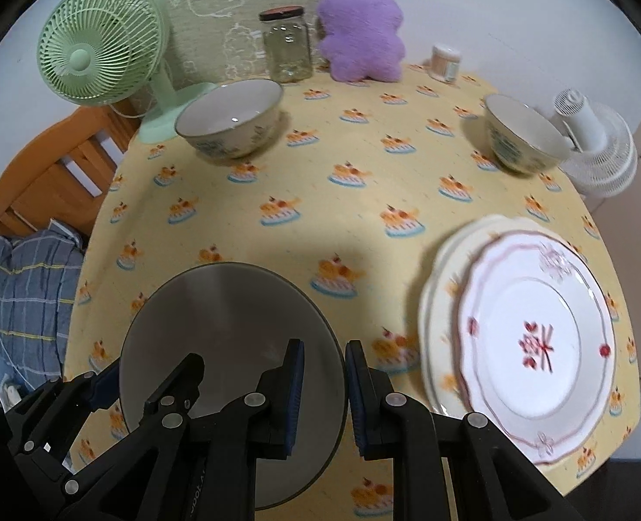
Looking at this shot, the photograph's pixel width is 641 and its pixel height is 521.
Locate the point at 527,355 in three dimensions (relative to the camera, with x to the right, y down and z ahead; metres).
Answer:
(0.158, 0.068, 0.149)

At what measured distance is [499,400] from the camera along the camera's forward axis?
132 millimetres

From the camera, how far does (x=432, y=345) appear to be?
0.148m

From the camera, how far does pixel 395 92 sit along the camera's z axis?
0.356 meters

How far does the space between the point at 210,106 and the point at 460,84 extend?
443mm

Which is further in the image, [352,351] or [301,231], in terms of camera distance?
[301,231]

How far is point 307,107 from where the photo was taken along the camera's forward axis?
13.44 inches

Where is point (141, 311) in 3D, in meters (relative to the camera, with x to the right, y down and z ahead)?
(-0.103, 0.027, 0.126)

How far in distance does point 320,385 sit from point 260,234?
6.53 inches

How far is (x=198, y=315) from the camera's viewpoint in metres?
0.144

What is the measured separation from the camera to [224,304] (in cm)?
14.5

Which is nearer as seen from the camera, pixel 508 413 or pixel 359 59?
pixel 508 413

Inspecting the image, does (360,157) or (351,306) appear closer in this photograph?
(351,306)

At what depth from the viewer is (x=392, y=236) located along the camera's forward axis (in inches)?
9.13

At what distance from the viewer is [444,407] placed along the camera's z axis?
129mm

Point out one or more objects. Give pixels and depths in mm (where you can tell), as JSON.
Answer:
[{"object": "smaller patterned bowl", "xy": [523, 133], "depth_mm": 257}, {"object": "white fan", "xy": [595, 144]}, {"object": "large patterned bowl", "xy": [232, 118], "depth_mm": 295}, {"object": "grey-white bowl", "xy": [229, 313], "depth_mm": 147}]

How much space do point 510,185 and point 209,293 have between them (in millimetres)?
334

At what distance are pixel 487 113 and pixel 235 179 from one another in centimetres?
30.0
